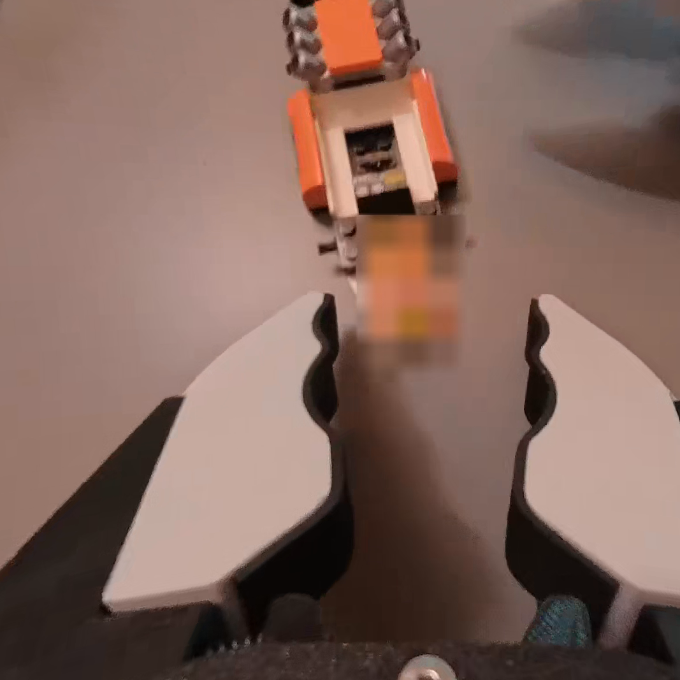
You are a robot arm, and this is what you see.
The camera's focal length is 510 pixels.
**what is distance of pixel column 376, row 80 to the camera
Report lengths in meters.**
around 0.159 m

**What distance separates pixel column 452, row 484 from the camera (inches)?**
around 5.6 in

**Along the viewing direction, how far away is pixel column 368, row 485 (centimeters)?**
around 14.7 cm

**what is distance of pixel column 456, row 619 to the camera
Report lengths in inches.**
around 5.3 in

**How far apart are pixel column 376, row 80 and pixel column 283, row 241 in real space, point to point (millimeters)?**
around 58 mm

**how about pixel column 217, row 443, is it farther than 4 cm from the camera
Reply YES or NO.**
YES

